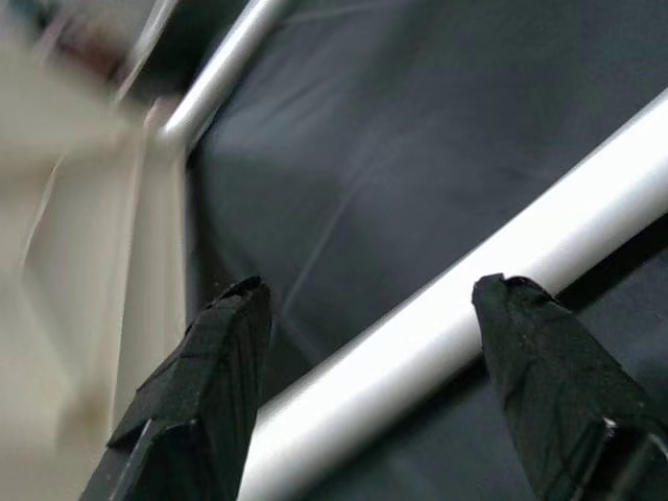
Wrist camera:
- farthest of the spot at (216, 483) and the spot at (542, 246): the spot at (542, 246)
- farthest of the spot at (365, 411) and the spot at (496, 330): the spot at (365, 411)
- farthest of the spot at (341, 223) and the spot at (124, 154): the spot at (124, 154)
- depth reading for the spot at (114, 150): 440 millimetres
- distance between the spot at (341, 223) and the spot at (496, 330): 205 millimetres
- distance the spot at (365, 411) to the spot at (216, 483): 122 millimetres
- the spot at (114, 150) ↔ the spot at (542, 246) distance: 433 millimetres
